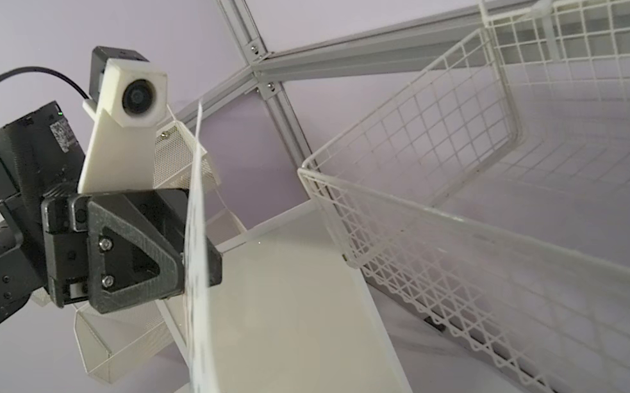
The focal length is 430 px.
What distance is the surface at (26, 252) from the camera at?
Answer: 28.9 centimeters
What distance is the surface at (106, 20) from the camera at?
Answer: 63.8 centimeters
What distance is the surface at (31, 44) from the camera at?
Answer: 59.6 centimeters
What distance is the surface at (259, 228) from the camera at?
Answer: 46.0 centimeters
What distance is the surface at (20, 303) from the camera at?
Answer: 29.9 centimeters
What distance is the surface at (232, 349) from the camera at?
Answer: 48.2 centimeters
